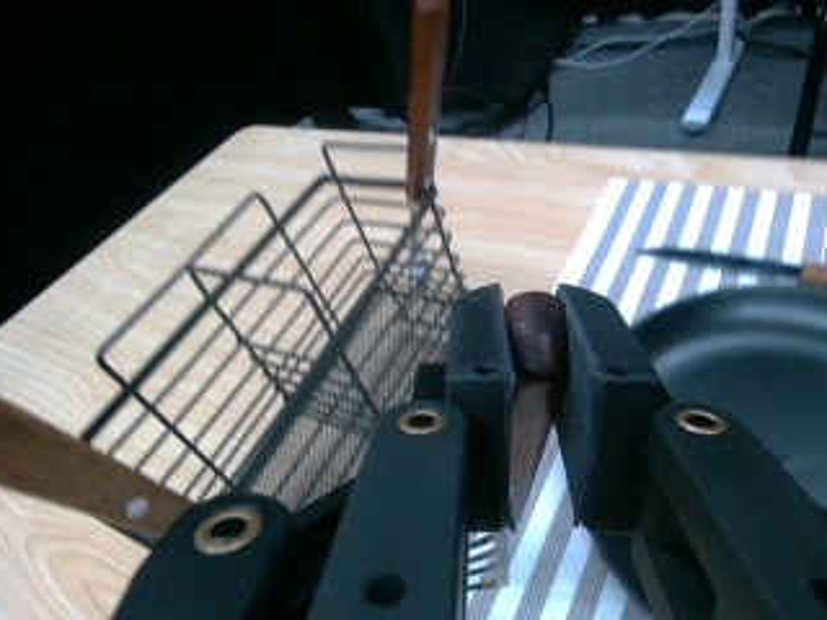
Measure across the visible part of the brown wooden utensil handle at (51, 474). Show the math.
Physical size: about 1.5 cm
Opposite edges: (44, 496), (65, 435)
Size in the image = sqrt((65 - 44)^2 + (496 - 435)^2) = 65 px
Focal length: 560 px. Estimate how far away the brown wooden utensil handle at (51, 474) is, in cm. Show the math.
Distance from the camera = focal length * physical size / size in the image = 560 * 1.5 / 65 = 12.9 cm
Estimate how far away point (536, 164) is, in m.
0.516
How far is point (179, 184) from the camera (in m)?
0.657
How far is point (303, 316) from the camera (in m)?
0.448
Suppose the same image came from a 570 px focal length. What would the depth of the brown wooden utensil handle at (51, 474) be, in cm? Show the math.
Distance from the camera = focal length * physical size / size in the image = 570 * 1.5 / 65 = 13.2 cm
